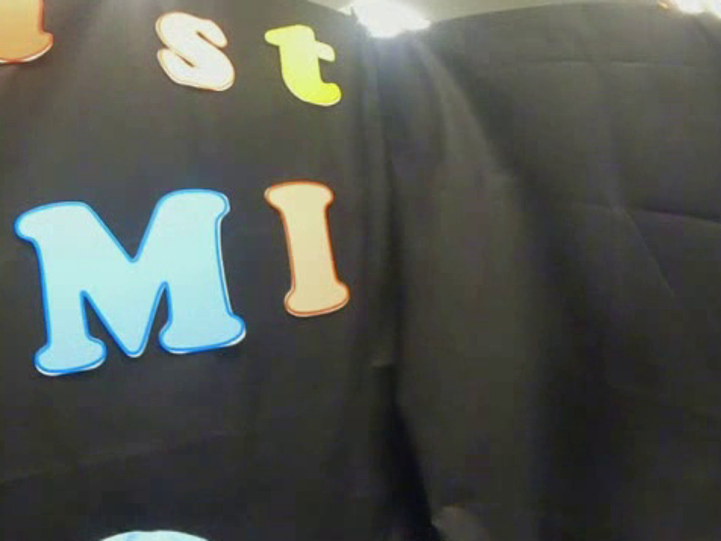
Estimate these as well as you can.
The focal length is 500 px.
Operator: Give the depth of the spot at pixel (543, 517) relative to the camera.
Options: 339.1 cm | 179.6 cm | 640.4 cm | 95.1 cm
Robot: 95.1 cm
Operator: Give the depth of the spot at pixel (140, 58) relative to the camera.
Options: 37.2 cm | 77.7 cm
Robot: 77.7 cm
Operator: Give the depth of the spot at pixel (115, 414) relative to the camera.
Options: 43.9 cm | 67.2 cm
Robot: 67.2 cm
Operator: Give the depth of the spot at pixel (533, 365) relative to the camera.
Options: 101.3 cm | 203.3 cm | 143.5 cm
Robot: 101.3 cm
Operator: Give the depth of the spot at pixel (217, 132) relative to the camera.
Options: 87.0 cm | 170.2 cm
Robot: 87.0 cm
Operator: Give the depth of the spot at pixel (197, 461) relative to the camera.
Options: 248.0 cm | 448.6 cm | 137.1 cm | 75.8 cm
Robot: 75.8 cm
